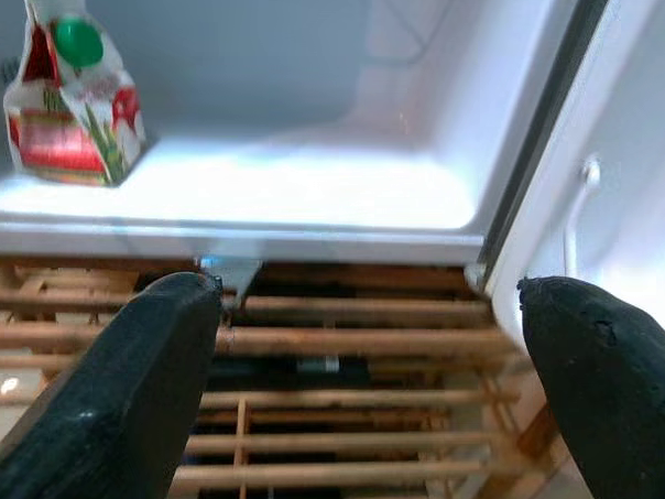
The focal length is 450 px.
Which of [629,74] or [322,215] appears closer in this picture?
[629,74]

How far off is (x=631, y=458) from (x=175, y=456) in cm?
7.2

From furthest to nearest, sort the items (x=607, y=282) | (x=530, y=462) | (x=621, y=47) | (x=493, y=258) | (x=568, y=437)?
(x=530, y=462), (x=493, y=258), (x=607, y=282), (x=621, y=47), (x=568, y=437)

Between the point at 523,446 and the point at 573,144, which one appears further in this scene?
the point at 523,446

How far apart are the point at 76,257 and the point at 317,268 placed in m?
0.164

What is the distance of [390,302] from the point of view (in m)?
0.302

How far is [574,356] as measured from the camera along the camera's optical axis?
7.8 cm

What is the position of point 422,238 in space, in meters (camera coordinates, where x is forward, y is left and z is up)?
(0.311, -0.063, 0.008)

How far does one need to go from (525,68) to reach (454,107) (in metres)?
0.102

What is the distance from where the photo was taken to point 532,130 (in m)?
0.258

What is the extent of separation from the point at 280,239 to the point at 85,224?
12.5 cm

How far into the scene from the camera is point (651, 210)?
0.174 metres

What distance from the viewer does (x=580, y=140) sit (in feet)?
0.496

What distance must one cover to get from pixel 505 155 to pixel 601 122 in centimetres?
13.2

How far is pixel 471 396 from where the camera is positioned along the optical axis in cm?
47.0

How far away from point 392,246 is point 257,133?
179 millimetres

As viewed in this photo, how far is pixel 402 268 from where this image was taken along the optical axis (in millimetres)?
332

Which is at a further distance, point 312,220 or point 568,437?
point 312,220

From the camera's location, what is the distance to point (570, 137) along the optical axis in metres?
0.156

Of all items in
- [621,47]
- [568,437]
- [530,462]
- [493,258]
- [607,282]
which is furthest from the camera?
[530,462]

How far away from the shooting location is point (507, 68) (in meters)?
0.267

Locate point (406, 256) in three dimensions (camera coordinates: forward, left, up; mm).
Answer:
(319, -53, -5)

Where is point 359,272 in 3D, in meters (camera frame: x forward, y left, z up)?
(0.330, -0.020, -0.017)
